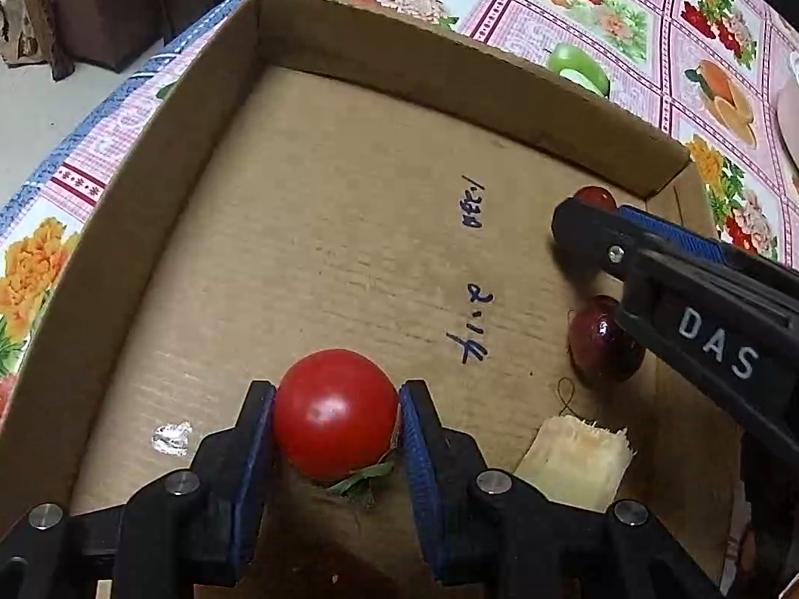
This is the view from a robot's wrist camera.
* **the pale cut chunk @ (x=574, y=462) vs the cardboard box @ (x=436, y=35) farther:** cardboard box
* **the tomato @ (x=336, y=411) depth (from camera) (m):** 0.103
* **object width the tomato @ (x=336, y=411) (m):** 0.030
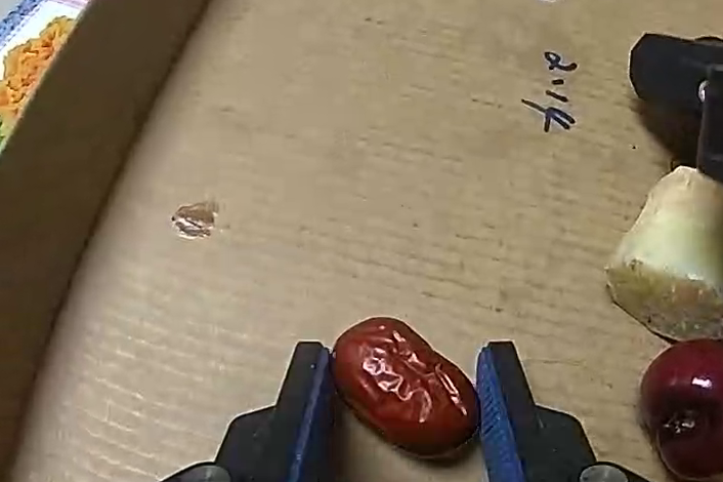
* **the cardboard tray @ (x=187, y=16) vs the wrinkled red date @ (x=402, y=400) farther:** cardboard tray
* **object width the wrinkled red date @ (x=402, y=400) (m):** 0.019
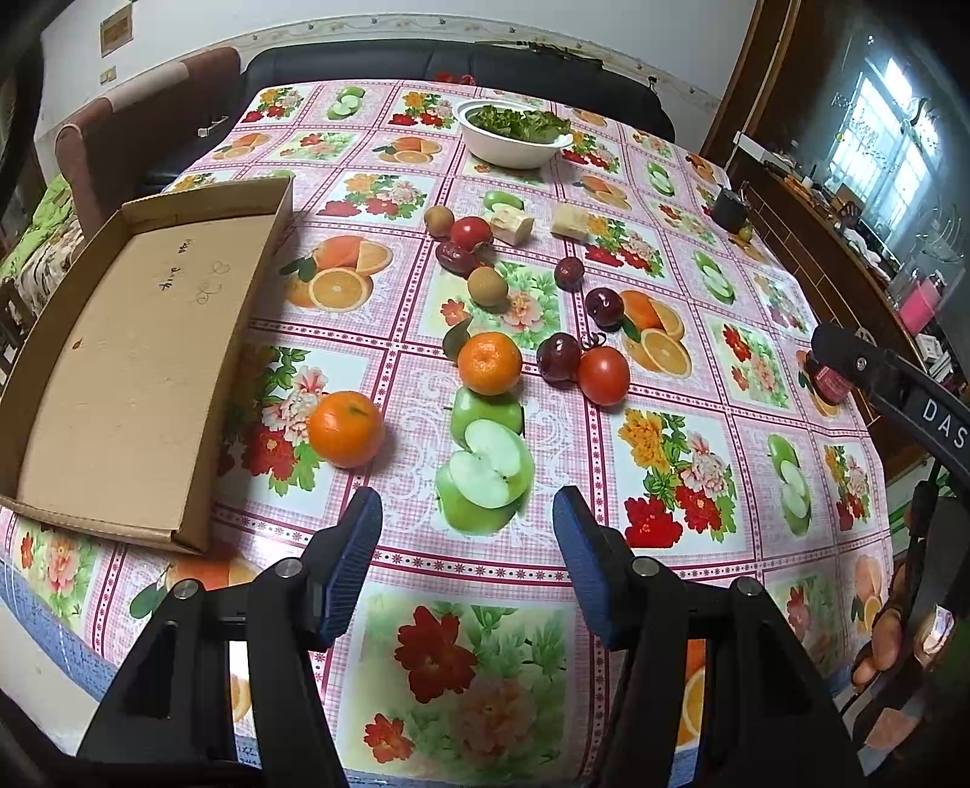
* **the red apple @ (x=470, y=233) vs the tomato @ (x=602, y=374) farther:** red apple
* **object width the kiwi @ (x=487, y=286) (m):** 0.028
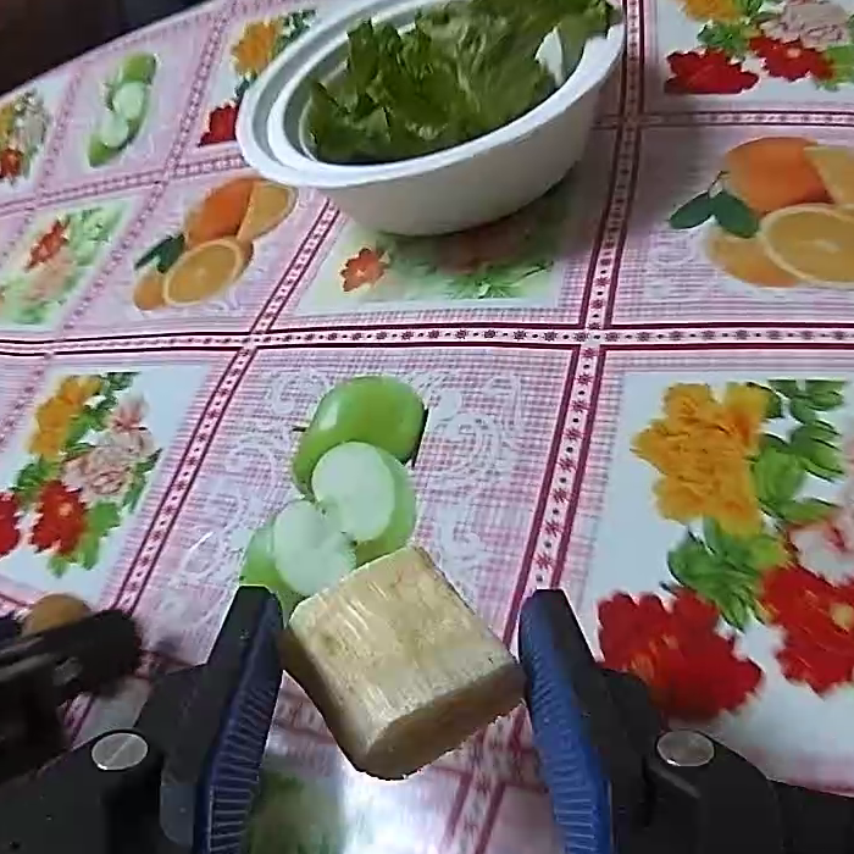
* **object width the pale yellow fruit chunk @ (x=403, y=672) (m):** 0.028
